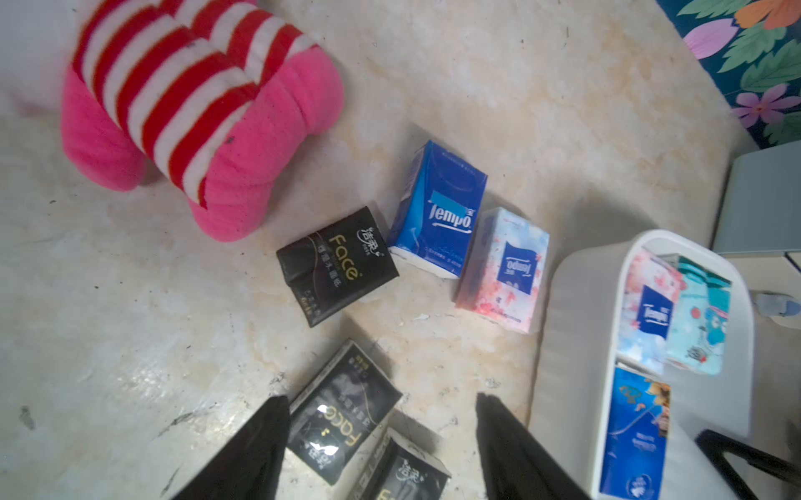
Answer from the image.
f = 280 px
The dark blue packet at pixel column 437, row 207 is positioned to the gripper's right.
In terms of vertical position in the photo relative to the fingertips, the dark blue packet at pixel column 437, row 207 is further up.
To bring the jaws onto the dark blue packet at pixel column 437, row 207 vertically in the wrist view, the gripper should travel 29 mm up.
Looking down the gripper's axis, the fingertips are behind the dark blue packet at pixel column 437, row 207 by 113 mm.
